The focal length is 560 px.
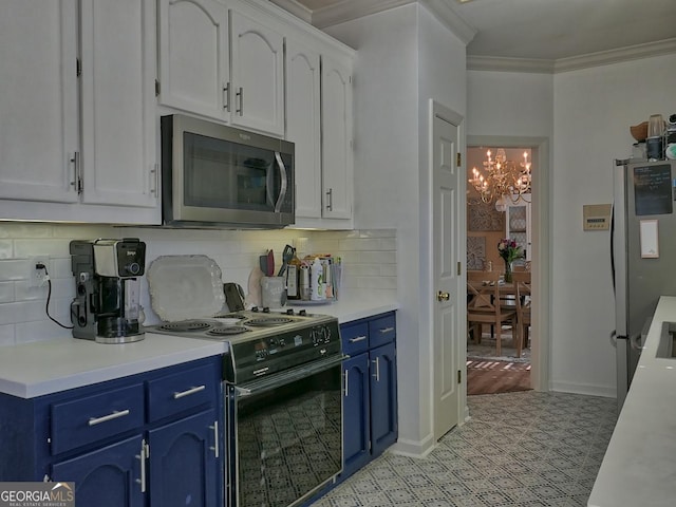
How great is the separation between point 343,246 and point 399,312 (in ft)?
1.82

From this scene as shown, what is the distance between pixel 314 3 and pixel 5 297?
7.96 ft

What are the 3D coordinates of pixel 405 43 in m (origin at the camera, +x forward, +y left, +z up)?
(3.23, -0.39, 1.22)

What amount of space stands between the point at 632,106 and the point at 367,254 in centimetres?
254

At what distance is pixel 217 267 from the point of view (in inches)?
111

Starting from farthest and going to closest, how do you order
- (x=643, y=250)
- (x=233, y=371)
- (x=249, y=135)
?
(x=643, y=250) > (x=249, y=135) > (x=233, y=371)

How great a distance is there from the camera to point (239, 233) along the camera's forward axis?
3.02 meters

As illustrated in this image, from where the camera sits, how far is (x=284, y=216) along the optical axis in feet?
9.00

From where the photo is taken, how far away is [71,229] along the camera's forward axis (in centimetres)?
219

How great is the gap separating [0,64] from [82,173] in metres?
0.40

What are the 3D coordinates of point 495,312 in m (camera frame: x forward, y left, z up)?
(5.93, -1.69, -0.63)

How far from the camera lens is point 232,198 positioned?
2.45 metres

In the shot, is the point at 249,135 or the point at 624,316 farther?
the point at 624,316

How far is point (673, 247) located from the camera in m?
3.01

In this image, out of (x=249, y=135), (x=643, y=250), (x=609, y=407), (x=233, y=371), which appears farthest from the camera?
(x=609, y=407)

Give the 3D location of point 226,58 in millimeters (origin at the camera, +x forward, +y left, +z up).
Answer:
(2484, 499, 872)

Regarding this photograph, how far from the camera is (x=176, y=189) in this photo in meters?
2.17

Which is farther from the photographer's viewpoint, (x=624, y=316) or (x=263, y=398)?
(x=624, y=316)

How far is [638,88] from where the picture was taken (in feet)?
14.0

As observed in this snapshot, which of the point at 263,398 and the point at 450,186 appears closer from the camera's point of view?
the point at 263,398

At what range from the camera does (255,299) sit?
313 cm

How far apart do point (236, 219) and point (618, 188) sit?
2.20 metres

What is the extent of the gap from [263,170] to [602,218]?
9.85 ft
